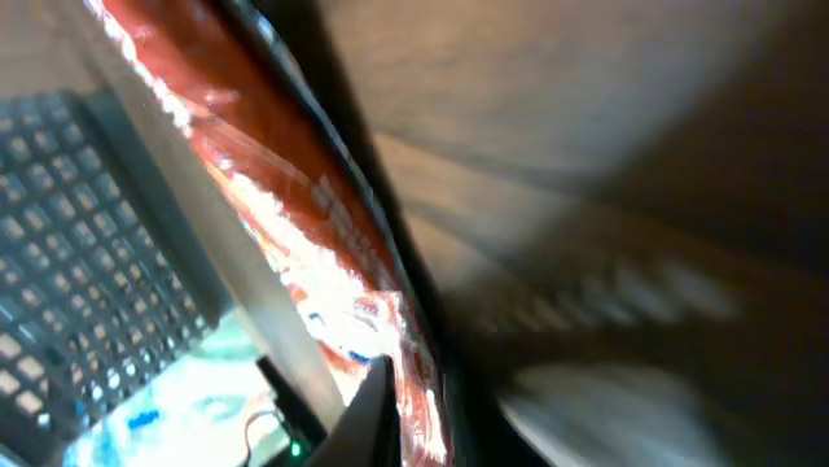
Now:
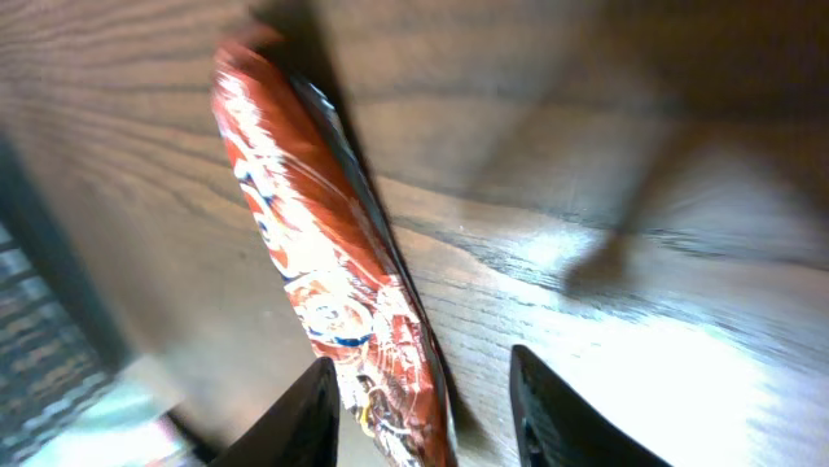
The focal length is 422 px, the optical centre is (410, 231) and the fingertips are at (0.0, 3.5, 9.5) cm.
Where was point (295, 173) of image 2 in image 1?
[223, 139]
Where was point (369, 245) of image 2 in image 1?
[352, 253]
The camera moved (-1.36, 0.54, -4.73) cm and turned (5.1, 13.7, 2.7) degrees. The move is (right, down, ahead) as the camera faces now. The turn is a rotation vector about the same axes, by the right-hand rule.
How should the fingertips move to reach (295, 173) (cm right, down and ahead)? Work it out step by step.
Same point in image 1: (223, 139)
Lens distortion: small
With the camera's turn undone = (223, 139) rotated by (-5.1, -13.7, -2.7) degrees = (85, 180)
Shift in x = 85 - 295 = -210 px
Pixels from centre = 85 - 410 = -325 px
Depth = (focal length × move right - pixels from centre × move ahead) / shift = (422 × (-1.36) - (-325) × (-4.73)) / (-210) = (-573.92 - 1537.25) / (-210) = -2111.17 / (-210) = 10.1 cm
Right of the camera = (x - centre x) × depth / focal length = (295 - 410) × 10.1 / 422 = -2.8 cm
Down from the camera = (y - centre y) × depth / focal length = (173 - 231) × 10.1 / 422 = -1.4 cm
Offset = (right, down, depth) - fingertips = (-2.8, -1.4, 10.1) - (0.0, 3.5, 9.5) = (-2.8, -4.9, 0.6) cm
Between the fingers? no
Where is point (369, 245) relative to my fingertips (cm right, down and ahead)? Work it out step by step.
Same point in image 1: (352, 253)
Lens distortion: small
With the camera's turn undone = (352, 253) rotated by (-5.1, -13.7, -2.7) degrees = (245, 299)
Shift in x = 245 - 369 = -124 px
Pixels from centre = 245 - 410 = -165 px
Depth = (focal length × move right - pixels from centre × move ahead) / shift = (422 × (-1.36) - (-165) × (-4.73)) / (-124) = (-573.92 - 780.45) / (-124) = -1354.37 / (-124) = 10.9 cm
Right of the camera = (x - centre x) × depth / focal length = (369 - 410) × 10.9 / 422 = -1.1 cm
Down from the camera = (y - centre y) × depth / focal length = (245 - 231) × 10.9 / 422 = 0.4 cm
Offset = (right, down, depth) - fingertips = (-1.1, 0.4, 10.9) - (0.0, 3.5, 9.5) = (-1.1, -3.1, 1.4) cm
Between the fingers? no
